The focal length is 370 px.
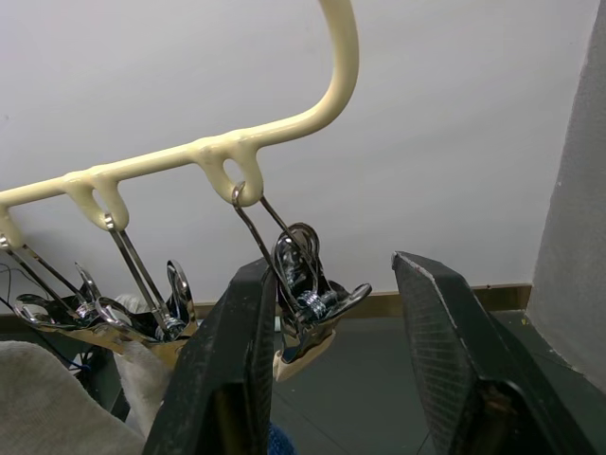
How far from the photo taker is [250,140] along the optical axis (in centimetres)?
11.6

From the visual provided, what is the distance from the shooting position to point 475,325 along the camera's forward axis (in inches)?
2.64

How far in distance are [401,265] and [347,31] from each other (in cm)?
6.3

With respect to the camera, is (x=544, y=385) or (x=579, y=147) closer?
(x=544, y=385)

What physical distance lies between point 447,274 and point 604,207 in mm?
797

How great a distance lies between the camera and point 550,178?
0.82 m

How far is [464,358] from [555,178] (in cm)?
93.9

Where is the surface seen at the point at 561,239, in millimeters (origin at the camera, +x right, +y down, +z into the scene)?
(566, 35, 799)

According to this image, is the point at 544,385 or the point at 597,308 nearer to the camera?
the point at 544,385

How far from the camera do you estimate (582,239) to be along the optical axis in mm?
742

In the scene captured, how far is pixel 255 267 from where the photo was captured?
0.303 feet

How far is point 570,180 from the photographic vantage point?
0.74 meters

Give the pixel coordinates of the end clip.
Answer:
[309,301]

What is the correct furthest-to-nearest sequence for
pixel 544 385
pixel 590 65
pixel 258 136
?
pixel 590 65, pixel 258 136, pixel 544 385

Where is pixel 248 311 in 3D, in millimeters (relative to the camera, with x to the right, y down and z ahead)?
(-11, 17, 72)

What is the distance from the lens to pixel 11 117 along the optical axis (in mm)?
805

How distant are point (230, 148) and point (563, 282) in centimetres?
95.0

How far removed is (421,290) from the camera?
0.09 meters
